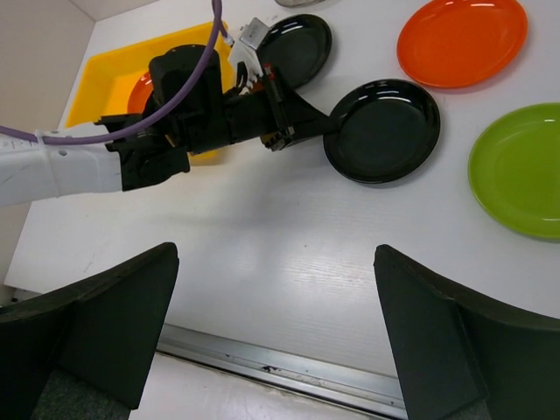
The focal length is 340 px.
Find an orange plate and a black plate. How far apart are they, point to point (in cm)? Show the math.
Orange plate: at (456, 43), depth ≈ 45.2 cm
Black plate: at (388, 135), depth ≈ 45.4 cm
Gap across the image ≈ 15.3 cm
Depth gap = 45.4 - 45.2 = 0.2 cm
Straight-line distance = √(gap across the image² + depth gap²) = √(15.3² + 0.2²) = 15.3 cm
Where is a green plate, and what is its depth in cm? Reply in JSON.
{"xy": [514, 164], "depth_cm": 37.9}
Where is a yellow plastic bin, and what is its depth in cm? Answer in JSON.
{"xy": [111, 73], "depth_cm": 75.8}
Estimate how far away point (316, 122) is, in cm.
45.9
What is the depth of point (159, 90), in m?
0.347
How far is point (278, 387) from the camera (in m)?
0.420
